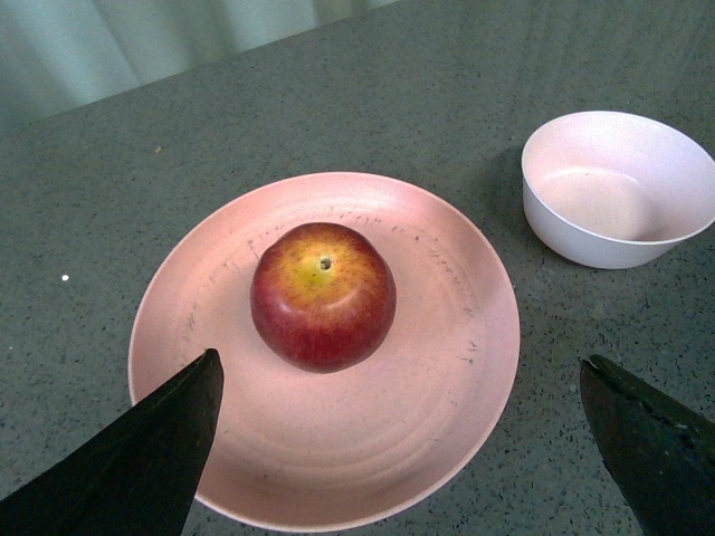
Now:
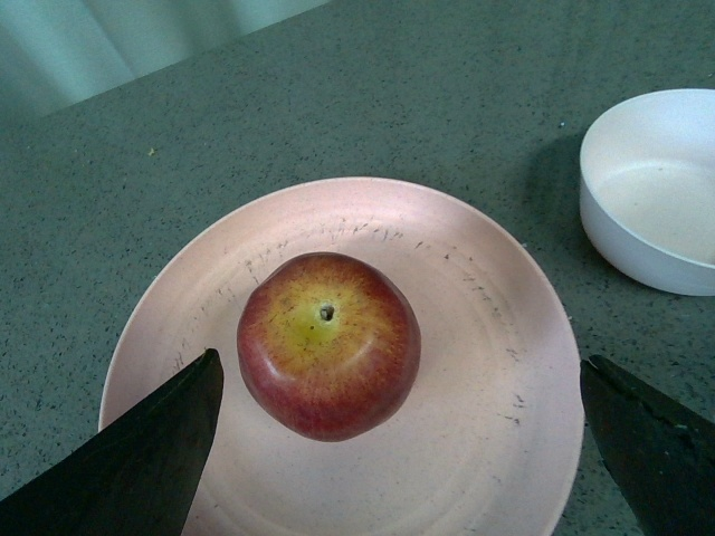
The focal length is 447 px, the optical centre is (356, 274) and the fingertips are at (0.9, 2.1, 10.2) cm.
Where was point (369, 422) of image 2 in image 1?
[356, 353]
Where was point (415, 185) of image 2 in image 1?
[391, 179]
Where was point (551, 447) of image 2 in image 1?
[494, 376]
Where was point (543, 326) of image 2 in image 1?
[491, 289]
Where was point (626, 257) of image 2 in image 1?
[556, 238]
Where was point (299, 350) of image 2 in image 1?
[305, 289]
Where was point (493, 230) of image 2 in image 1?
[454, 215]
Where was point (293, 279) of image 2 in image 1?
[299, 239]
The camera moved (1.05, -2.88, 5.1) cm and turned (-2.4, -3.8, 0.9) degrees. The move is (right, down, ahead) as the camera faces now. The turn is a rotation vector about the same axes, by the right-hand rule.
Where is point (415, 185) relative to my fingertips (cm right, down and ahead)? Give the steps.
In image 1: (391, 179)
Lens distortion: small
With the camera's turn undone = (391, 179) rotated by (2.4, 3.8, -0.9) degrees = (420, 158)
Parallax in y = 158 - 185 = -27 px
Pixels from centre = 158 - 274 = -116 px
Depth = (focal length × move down - pixels from centre × move ahead) / parallax = (447 × (-2.88) - (-116) × 5.1) / (-27) = (-1287.36 - (-591.6)) / (-27) = -695.76 / (-27) = 25.8 cm
Right of the camera = (x - centre x) × depth / focal length = (415 - 356) × 25.8 / 447 = 3.4 cm
Down from the camera = (y - centre y) × depth / focal length = (185 - 274) × 25.8 / 447 = -5.1 cm
Offset = (right, down, depth) - fingertips = (3.4, -5.1, 25.8) - (0.9, 2.1, 10.2) = (2.5, -7.2, 15.6) cm
Would the fingertips close on that exact spot? no
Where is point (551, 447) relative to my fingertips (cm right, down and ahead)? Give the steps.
In image 1: (494, 376)
Lens distortion: small
With the camera's turn undone = (494, 376) rotated by (2.4, 3.8, -0.9) degrees = (527, 356)
Parallax in y = 356 - 447 = -91 px
Pixels from centre = 356 - 274 = 82 px
Depth = (focal length × move down - pixels from centre × move ahead) / parallax = (447 × (-2.88) - 82 × 5.1) / (-91) = (-1287.36 - 418.2) / (-91) = -1705.56 / (-91) = 18.7 cm
Right of the camera = (x - centre x) × depth / focal length = (551 - 356) × 18.7 / 447 = 8.2 cm
Down from the camera = (y - centre y) × depth / focal length = (447 - 274) × 18.7 / 447 = 7.2 cm
Offset = (right, down, depth) - fingertips = (8.2, 7.2, 18.7) - (0.9, 2.1, 10.2) = (7.3, 5.1, 8.5) cm
Would the fingertips close on that exact spot? no
